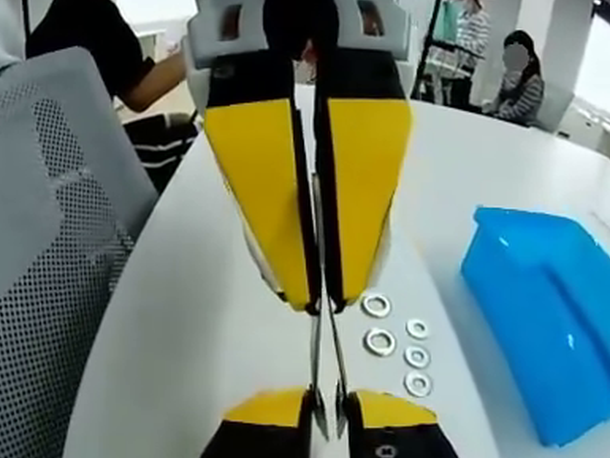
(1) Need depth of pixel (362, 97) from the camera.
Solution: Close to 7.7 centimeters.
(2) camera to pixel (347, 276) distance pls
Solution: The camera is 6.6 centimeters from pixel (347, 276).
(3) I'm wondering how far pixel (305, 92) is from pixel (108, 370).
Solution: Roughly 60.6 centimeters in a straight line.
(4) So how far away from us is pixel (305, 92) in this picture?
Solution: Close to 63.1 centimeters.
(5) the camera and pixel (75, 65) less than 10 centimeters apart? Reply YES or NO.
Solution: NO
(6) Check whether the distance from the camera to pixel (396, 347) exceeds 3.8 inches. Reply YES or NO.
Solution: YES
